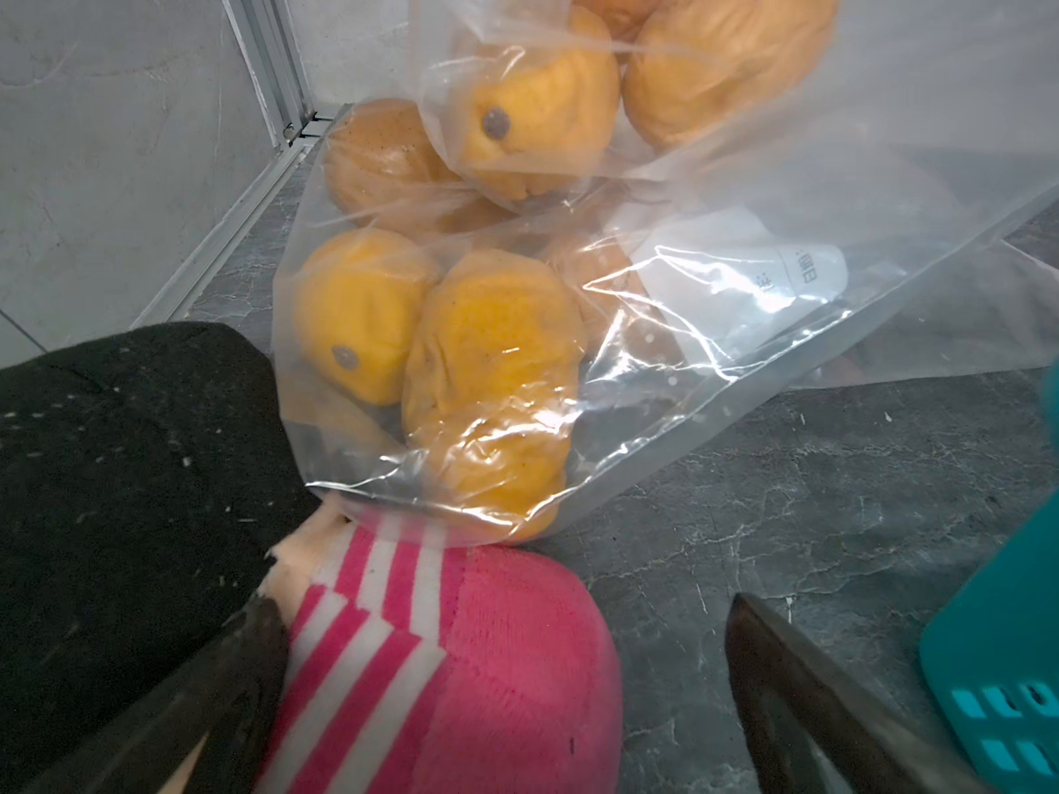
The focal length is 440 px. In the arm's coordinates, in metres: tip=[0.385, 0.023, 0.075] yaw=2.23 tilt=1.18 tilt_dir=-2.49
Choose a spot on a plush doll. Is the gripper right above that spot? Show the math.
Plush doll: at (44, 515)
Where the gripper would land: (503, 682)
Error right in the image ≈ -0.074 m
Error up in the image ≈ 0.007 m
Image right, in the arm's axes = (cos(yaw), sin(yaw)) = (cos(2.23), sin(2.23)) = (-0.612, 0.790)
Image up, in the arm's axes = (-sin(yaw), cos(yaw)) = (-0.790, -0.612)
Move = error right × image right + error up × image up = -0.074 × (-0.612, 0.790) + 0.007 × (-0.790, -0.612) = (0.040, -0.063) m
Goal = tip + move = (0.385, 0.023) + (0.040, -0.063) = (0.425, -0.040) m
Length of the move = √(0.040² + (-0.063)²) = 0.075 m
Lined up (within 0.02 m)? 0.075 ≥ 0.02, so no
